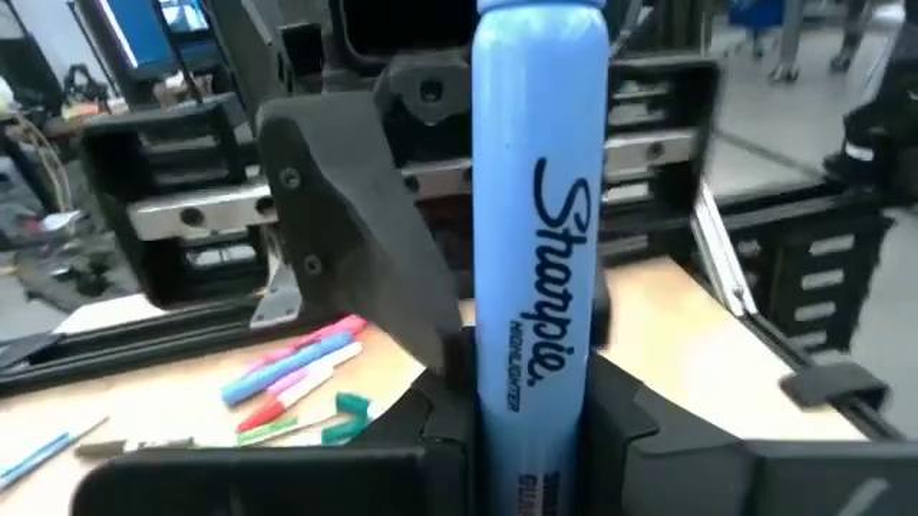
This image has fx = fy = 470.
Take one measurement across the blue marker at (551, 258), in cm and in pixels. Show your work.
Real size ~ 1.8 cm
Opposite edges: (475, 258), (595, 258)
Apparent size = 595 - 475 = 120 px
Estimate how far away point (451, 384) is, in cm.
7.6
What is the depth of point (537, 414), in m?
0.071
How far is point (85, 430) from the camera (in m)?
0.408
